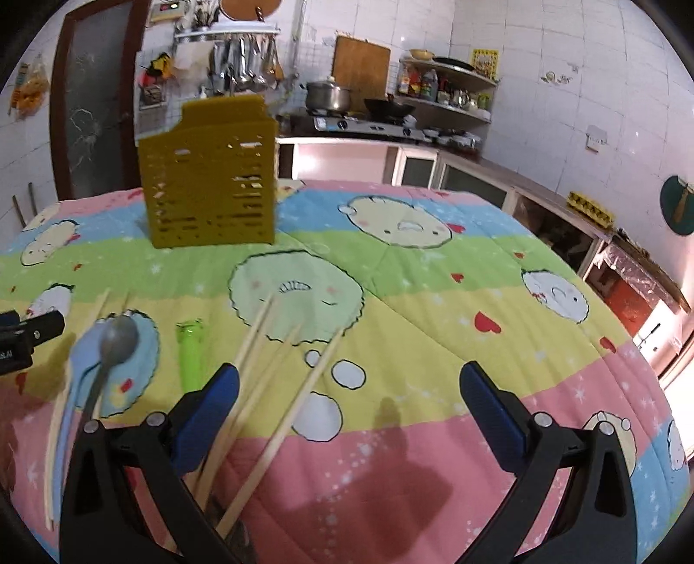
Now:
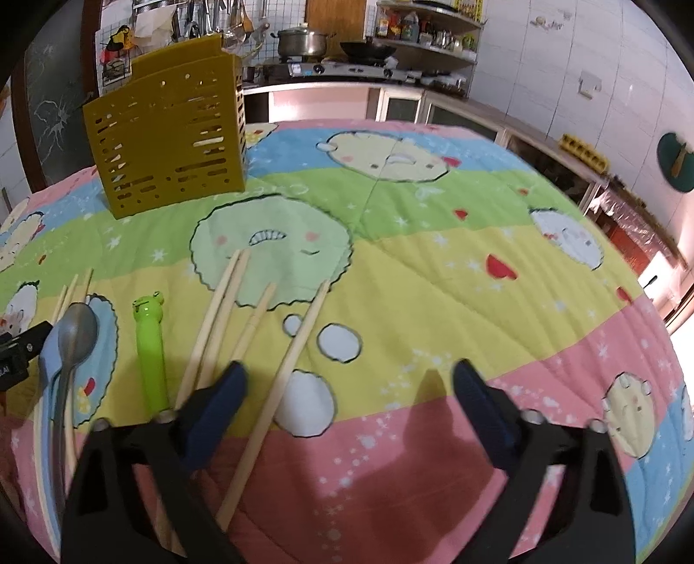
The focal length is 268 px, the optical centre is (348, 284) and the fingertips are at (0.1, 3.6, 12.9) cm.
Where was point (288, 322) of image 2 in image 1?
[309, 355]
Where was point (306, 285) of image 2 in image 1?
[325, 328]
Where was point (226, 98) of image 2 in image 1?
[266, 161]
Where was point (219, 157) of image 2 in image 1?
[256, 211]
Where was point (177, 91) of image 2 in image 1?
[224, 147]
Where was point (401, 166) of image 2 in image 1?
[410, 233]
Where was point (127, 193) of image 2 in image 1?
[168, 227]
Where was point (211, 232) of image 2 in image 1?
[247, 276]
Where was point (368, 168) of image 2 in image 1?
[382, 233]
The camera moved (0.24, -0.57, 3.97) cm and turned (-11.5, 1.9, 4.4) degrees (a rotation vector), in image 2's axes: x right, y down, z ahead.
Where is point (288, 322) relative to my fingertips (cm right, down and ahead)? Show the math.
In image 1: (309, 355)
Lens distortion: too large to triangulate
Depth by eye ~ 13.8 cm
Right of the camera = (x - centre x) * depth / focal length = (288 - 348) * 13.8 / 268 = -3.1 cm
Down from the camera = (y - centre y) * depth / focal length = (322 - 284) * 13.8 / 268 = 2.0 cm
Offset = (right, down, depth) - fingertips = (-3.1, 2.0, 13.8) - (0.1, 3.6, 12.9) = (-3.2, -1.6, 0.9) cm
If I closed now, would that point be between the fingertips? maybe
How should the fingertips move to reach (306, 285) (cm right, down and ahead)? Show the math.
In image 1: (325, 328)
Lens distortion: small
Without the rotation = (325, 328) rotated by (11.5, -1.9, -4.4) degrees = (318, 276)
Shift in x = 318 - 306 = 12 px
Pixels from centre = 318 - 348 = -30 px
Depth = (focal length * move right - pixels from centre * move ahead) / shift = (268 * 0.24 - (-30) * 3.97) / 12 = (64.32 - (-119.1)) / 12 = 183.42 / 12 = 15.3 cm
Right of the camera = (x - centre x) * depth / focal length = (306 - 348) * 15.3 / 268 = -2.4 cm
Down from the camera = (y - centre y) * depth / focal length = (285 - 284) * 15.3 / 268 = 0.1 cm
Offset = (right, down, depth) - fingertips = (-2.4, 0.1, 15.3) - (0.1, 3.6, 12.9) = (-2.5, -3.5, 2.4) cm
If I closed now, would that point be between the fingertips? no
